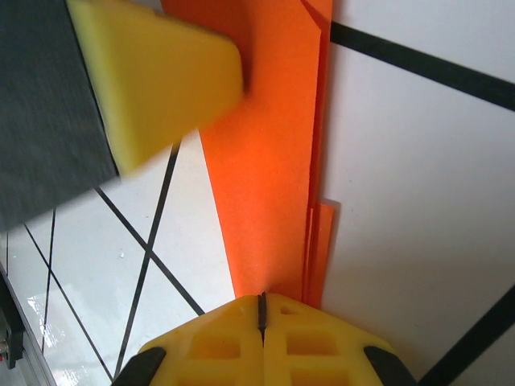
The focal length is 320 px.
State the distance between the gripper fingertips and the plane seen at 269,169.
Something like 42 millimetres.
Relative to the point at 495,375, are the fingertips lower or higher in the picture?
The fingertips are higher in the picture.
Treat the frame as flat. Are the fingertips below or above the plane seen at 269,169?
The fingertips appear below the plane seen at 269,169 in the frame.
